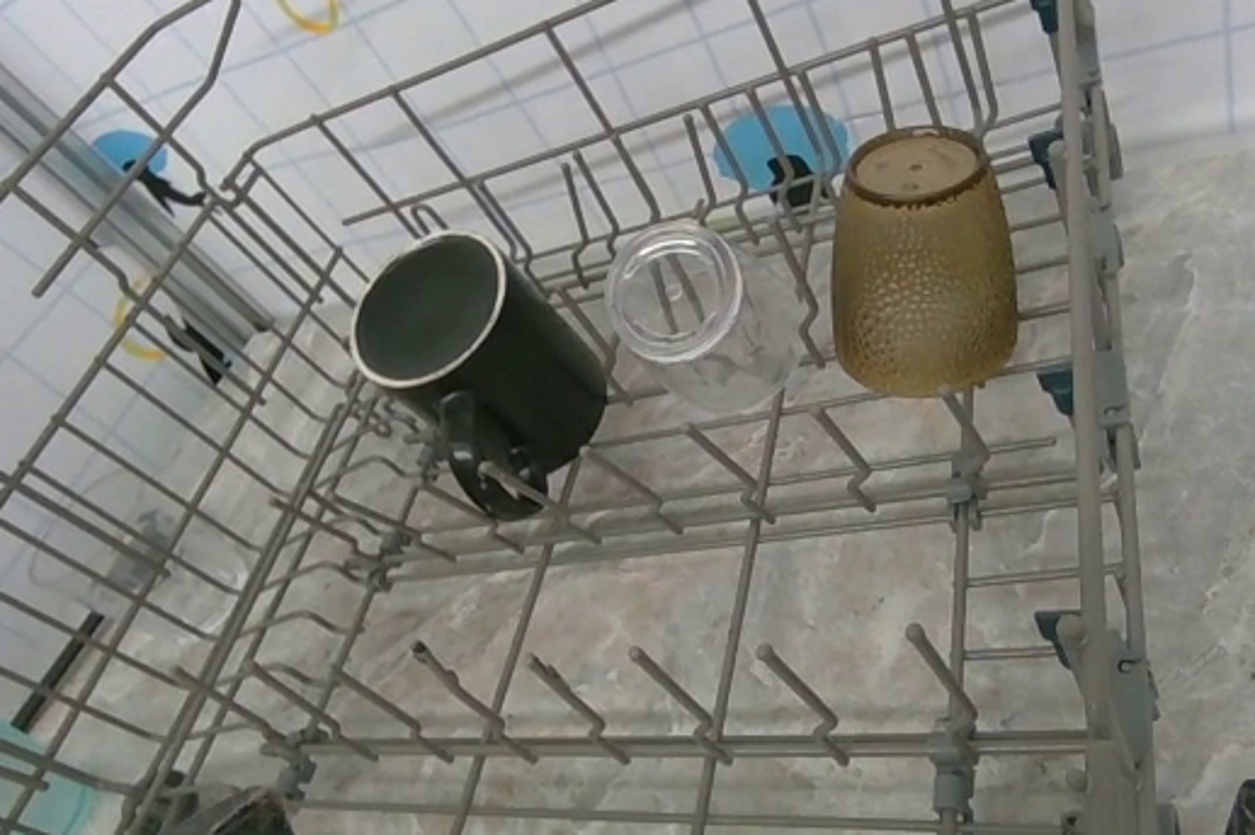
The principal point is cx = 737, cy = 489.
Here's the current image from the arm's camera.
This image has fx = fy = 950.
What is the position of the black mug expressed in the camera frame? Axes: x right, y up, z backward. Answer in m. (-0.119, 0.067, -0.402)
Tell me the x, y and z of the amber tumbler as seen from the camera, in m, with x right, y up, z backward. (0.067, 0.063, -0.340)
